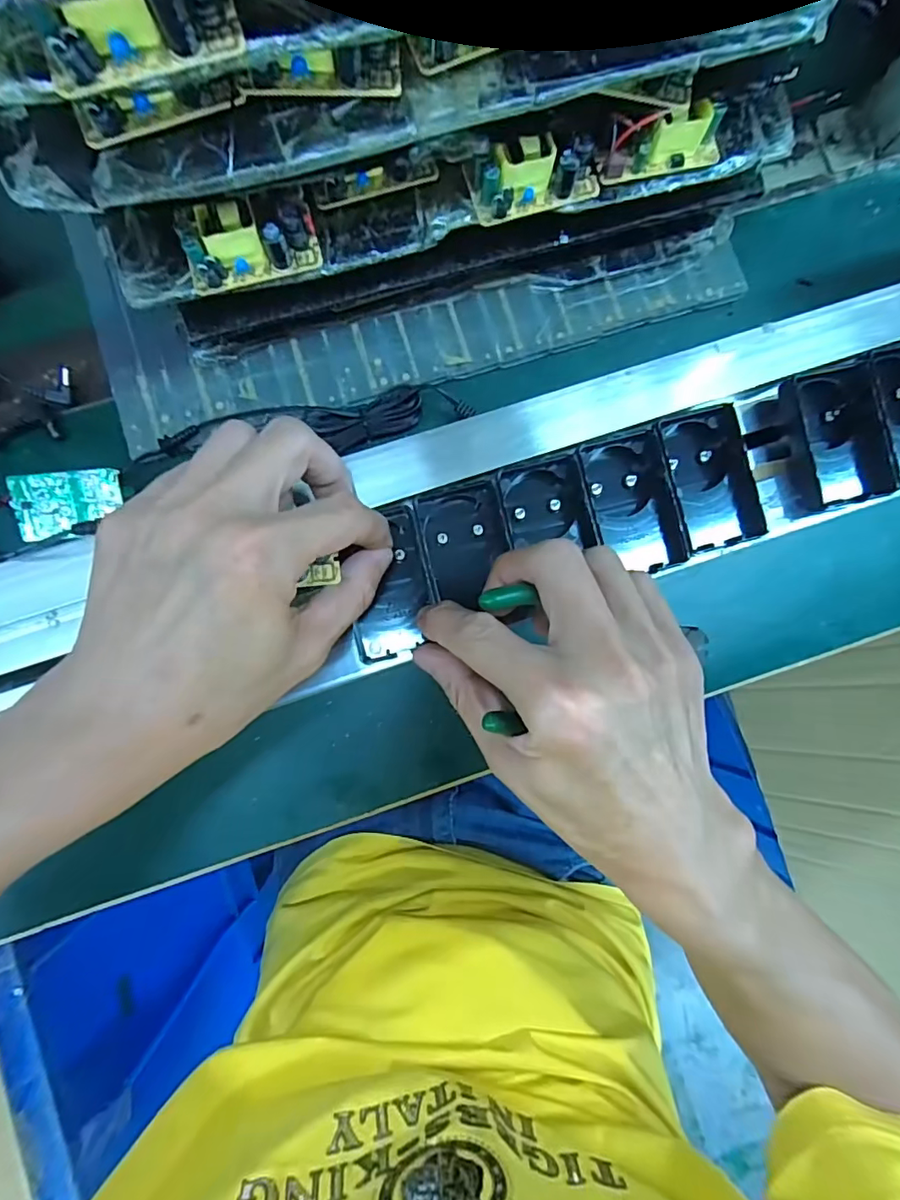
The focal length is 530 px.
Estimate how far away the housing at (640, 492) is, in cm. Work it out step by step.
Opposite edges: (615, 437), (650, 572)
Physical size ≈ 7.4 cm
Size in pixels = √((650 - 615)² + (572 - 437)²) = 139 px
Distance = focal length · physical size / size in pixels = 530 · 7.4 / 139 = 28.2 cm
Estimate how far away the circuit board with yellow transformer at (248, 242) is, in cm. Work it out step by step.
Opposite edges: (184, 254), (313, 222)
Physical size ≈ 6.4 cm
Size in pixels = √((313 - 184)² + (254 - 222)²) = 133 px
Distance = focal length · physical size / size in pixels = 530 · 6.4 / 133 = 25.5 cm
